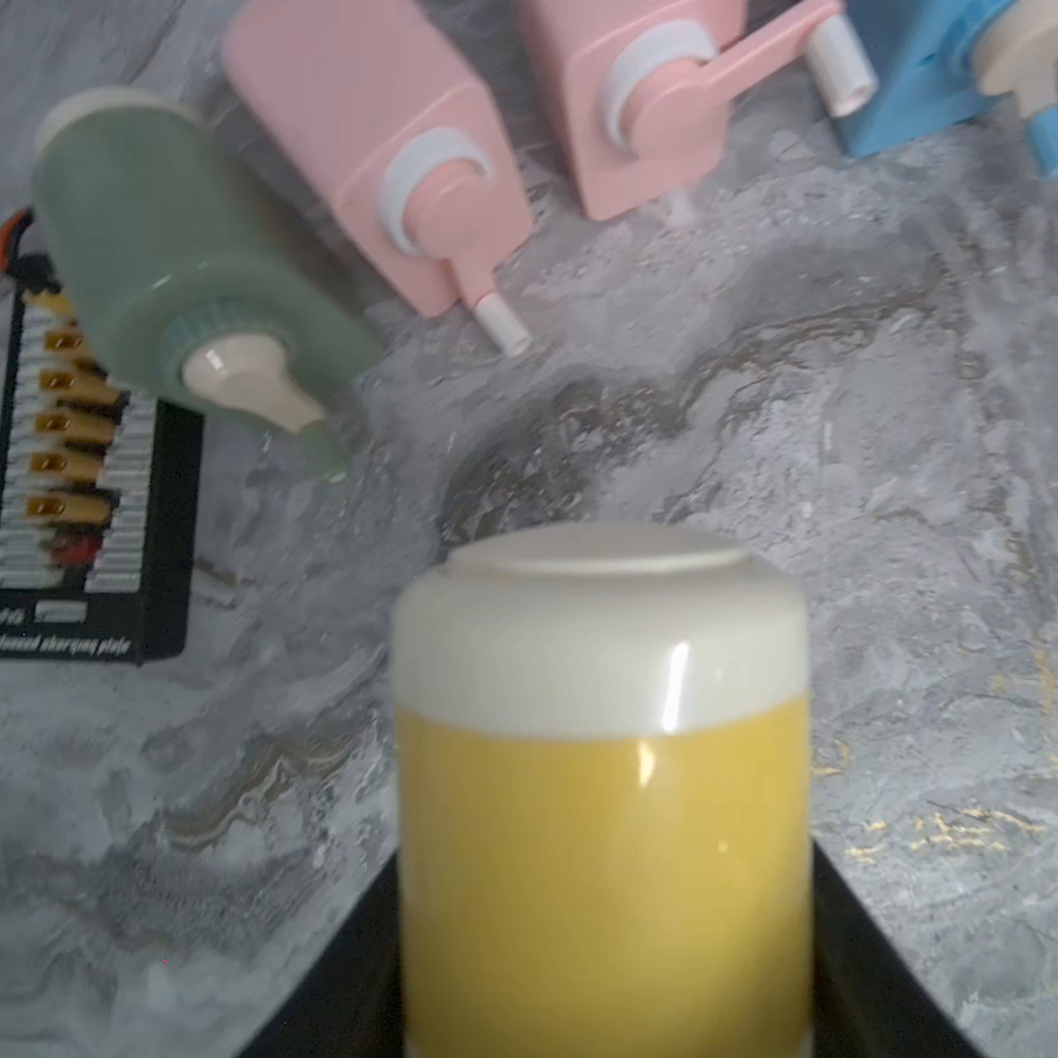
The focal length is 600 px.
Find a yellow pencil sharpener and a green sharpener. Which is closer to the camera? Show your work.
Yellow pencil sharpener: at (603, 791), depth ≈ 5.9 cm
Green sharpener: at (184, 270), depth ≈ 15.3 cm
Depths: 5.9 < 15.3
Closer: yellow pencil sharpener
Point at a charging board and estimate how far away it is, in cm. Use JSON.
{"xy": [82, 485], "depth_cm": 22.1}
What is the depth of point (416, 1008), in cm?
6.8
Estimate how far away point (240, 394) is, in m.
0.176
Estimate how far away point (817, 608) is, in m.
0.209
